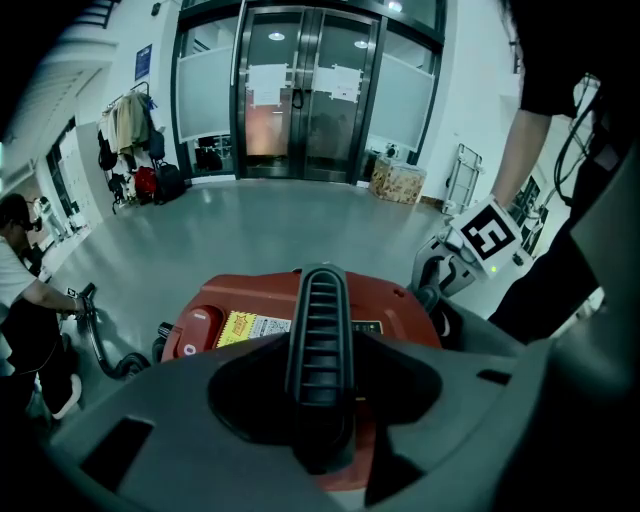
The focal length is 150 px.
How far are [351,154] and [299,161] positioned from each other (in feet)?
2.420

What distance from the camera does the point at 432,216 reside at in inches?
67.40

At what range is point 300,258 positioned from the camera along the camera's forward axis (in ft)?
2.744

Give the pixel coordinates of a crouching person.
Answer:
(25, 301)

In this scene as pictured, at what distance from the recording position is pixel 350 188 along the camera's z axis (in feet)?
6.576

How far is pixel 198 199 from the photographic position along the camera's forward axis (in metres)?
1.336

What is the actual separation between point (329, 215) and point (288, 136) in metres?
1.374

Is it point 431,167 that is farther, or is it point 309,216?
point 431,167

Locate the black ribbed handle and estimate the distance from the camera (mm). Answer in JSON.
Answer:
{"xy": [318, 340], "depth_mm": 88}

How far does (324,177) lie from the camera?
2.085m

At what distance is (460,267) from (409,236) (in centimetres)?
115.9

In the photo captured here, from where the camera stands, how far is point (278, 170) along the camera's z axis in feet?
6.386

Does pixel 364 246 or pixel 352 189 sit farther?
pixel 352 189

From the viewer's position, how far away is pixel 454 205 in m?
1.882

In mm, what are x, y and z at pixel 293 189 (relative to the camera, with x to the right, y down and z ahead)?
(-351, -803, 1707)

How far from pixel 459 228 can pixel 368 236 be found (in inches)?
37.75

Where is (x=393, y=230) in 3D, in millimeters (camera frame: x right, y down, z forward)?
(613, -222, 1227)

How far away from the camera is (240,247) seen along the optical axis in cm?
84.4
